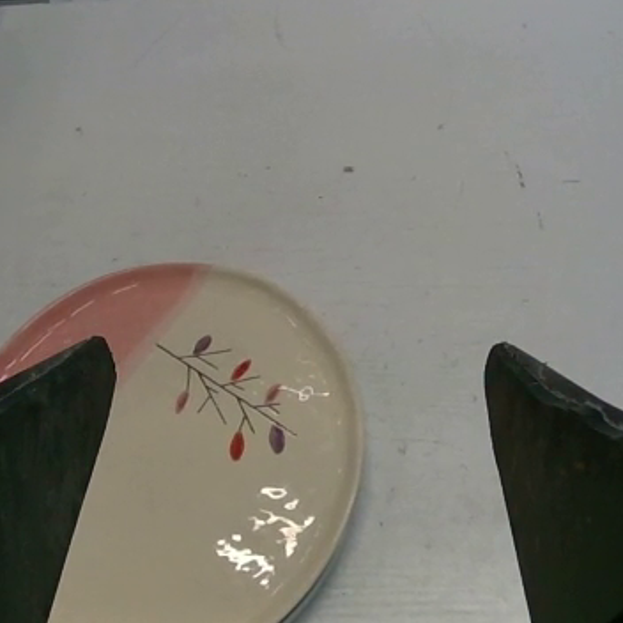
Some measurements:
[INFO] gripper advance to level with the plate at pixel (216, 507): 0.041 meters.
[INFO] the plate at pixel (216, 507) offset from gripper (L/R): 0.045 meters to the left.
